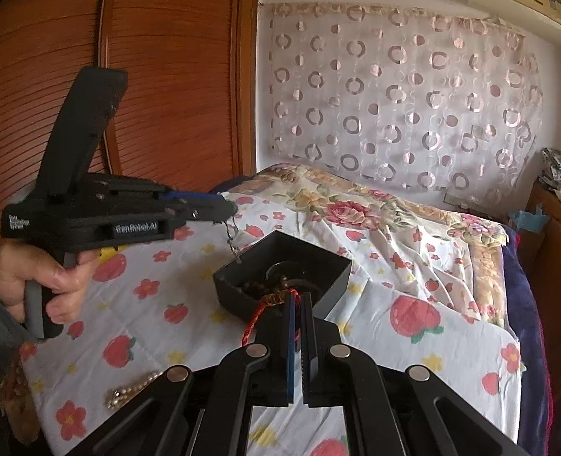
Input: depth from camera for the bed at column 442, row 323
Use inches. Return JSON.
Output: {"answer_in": 10.9}
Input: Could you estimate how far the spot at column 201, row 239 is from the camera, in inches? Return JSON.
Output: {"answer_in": 18.1}
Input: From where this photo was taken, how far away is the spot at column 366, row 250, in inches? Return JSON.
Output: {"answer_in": 33.5}
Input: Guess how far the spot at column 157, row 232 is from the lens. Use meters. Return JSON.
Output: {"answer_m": 0.140}
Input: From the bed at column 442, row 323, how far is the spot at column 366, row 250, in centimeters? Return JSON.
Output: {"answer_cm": 58.2}
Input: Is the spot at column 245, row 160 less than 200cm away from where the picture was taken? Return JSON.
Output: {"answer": true}
